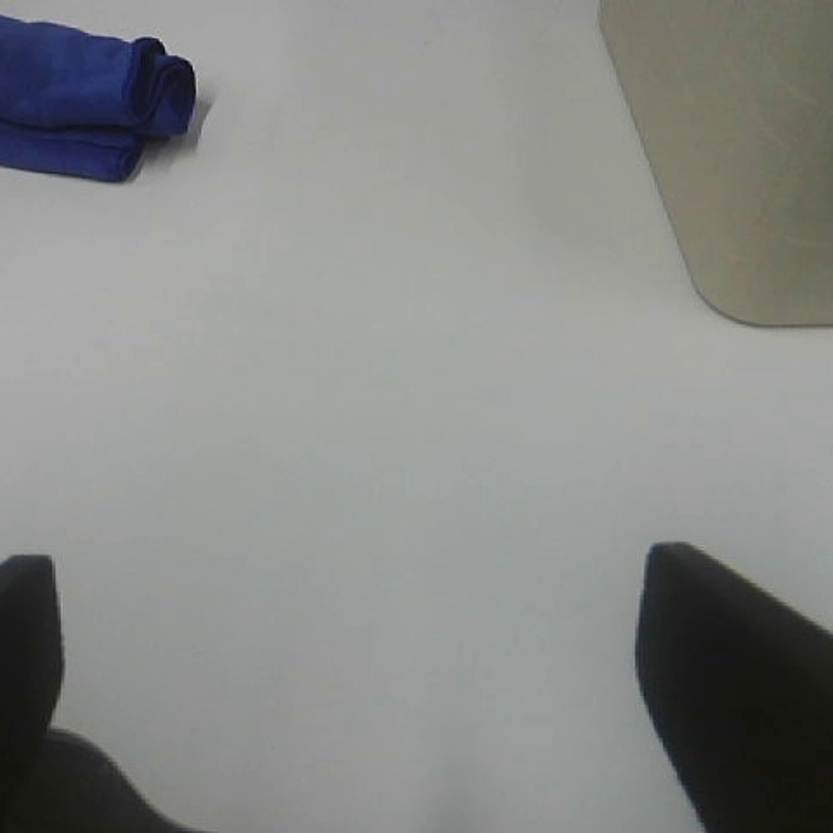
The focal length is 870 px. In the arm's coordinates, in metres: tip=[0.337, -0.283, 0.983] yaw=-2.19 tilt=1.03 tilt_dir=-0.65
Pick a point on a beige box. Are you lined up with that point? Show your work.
Beige box: at (760, 157)
Spot straight below the gripper: below the image
Gap right in the image: about 0.189 m
Gap up in the image: about 0.259 m
Image right, in the arm's axes = (cos(yaw), sin(yaw)) = (cos(-2.19), sin(-2.19)) = (-0.580, -0.814)
Image up, in the arm's axes = (-sin(yaw), cos(yaw)) = (0.814, -0.580)
Move = gap right * image right + gap up * image up = 0.189 * (-0.580, -0.814) + 0.259 * (0.814, -0.580) = (0.101, -0.304) m
Goal = tip + move = (0.337, -0.283) + (0.101, -0.304) = (0.438, -0.587) m
Length of the move = sqrt(0.101^2 + (-0.304)^2) = 0.320 m
Lined up (within 0.02 m)? 0.320 >= 0.02, so no
